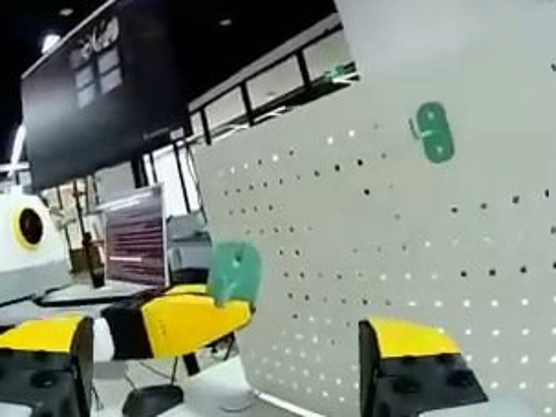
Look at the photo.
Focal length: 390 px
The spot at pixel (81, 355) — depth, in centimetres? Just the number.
9.1
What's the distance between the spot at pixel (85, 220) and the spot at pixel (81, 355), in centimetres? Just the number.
451.5
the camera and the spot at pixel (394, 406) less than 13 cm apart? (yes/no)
Yes
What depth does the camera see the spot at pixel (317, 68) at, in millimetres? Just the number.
3812
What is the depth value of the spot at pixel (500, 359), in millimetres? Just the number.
262
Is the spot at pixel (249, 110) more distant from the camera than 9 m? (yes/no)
No
